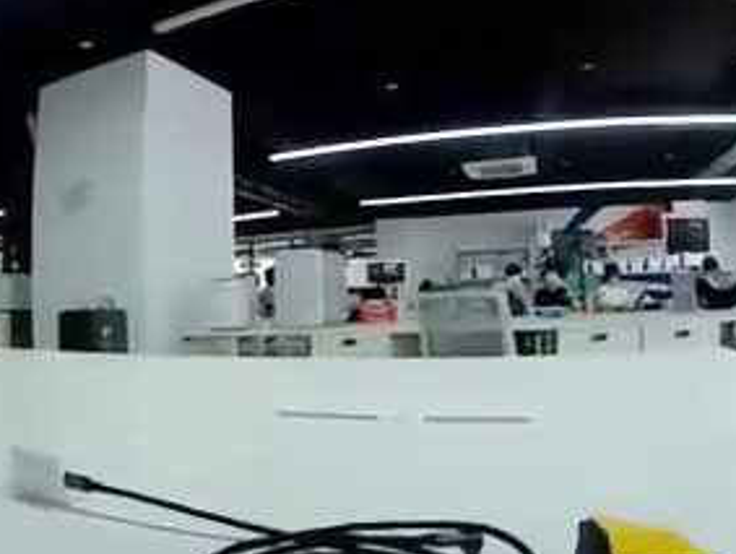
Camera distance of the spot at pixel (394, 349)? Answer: 2.69m
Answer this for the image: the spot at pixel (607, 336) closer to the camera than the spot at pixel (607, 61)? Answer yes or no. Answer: yes
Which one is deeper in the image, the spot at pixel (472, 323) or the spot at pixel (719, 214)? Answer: the spot at pixel (719, 214)
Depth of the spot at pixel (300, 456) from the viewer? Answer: 0.46m
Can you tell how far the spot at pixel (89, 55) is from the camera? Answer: 3.22m
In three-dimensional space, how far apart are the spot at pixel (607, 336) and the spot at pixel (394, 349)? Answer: 1.04m
